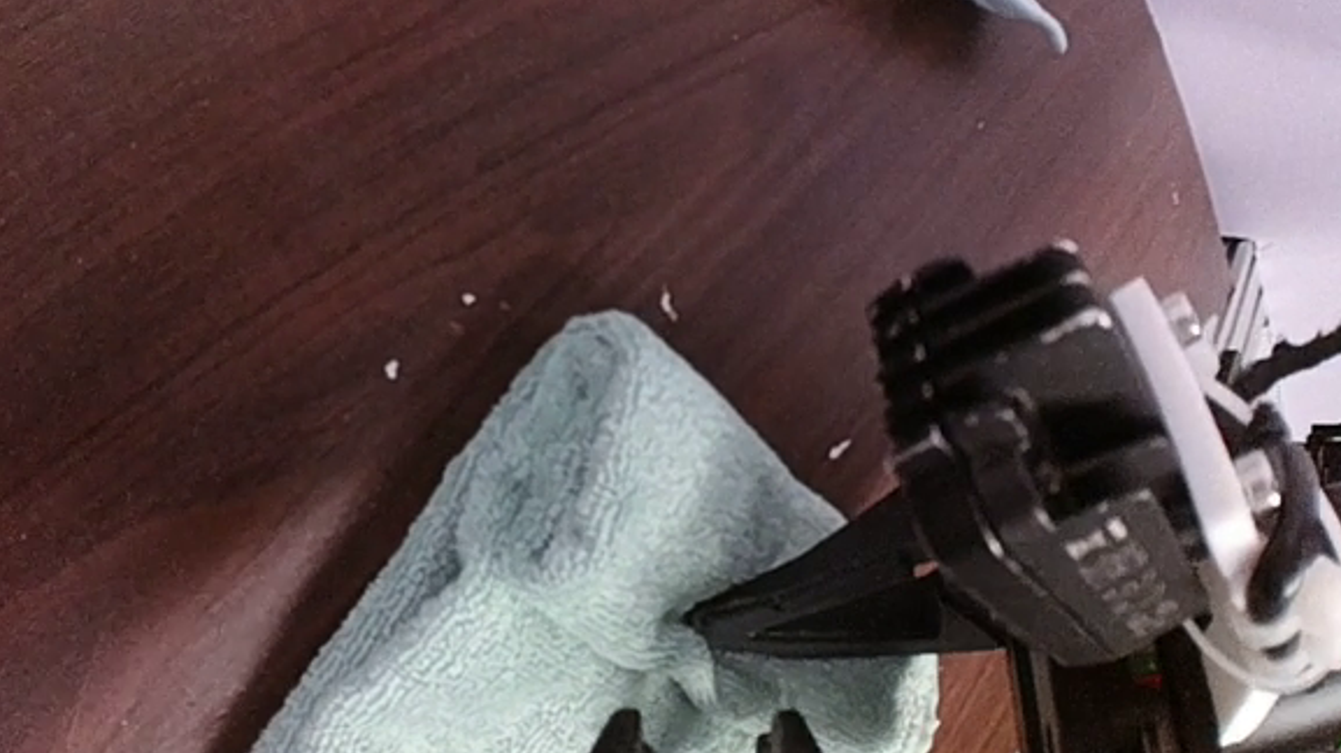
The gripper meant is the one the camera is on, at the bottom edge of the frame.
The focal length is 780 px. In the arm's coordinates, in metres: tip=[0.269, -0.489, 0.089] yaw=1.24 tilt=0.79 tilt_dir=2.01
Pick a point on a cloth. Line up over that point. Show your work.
Cloth: pixel (614, 496)
Going straight down, the gripper lands at: (538, 644)
Gap right in the image ≈ 0.011 m
Gap up in the image ≈ 0.028 m
Image right, in the arm's axes = (cos(yaw), sin(yaw)) = (cos(1.24), sin(1.24)) = (0.325, 0.946)
Image up, in the arm's axes = (-sin(yaw), cos(yaw)) = (-0.946, 0.325)
Move = gap right × image right + gap up × image up = 0.011 × (0.325, 0.946) + 0.028 × (-0.946, 0.325) = (-0.023, 0.020) m
New position = tip + move = (0.269, -0.489) + (-0.023, 0.020) = (0.246, -0.469) m
Length of the move = √((-0.023)² + 0.020²) = 0.030 m
Lined up already (within 0.02 m)? 0.030 ≥ 0.02, so no
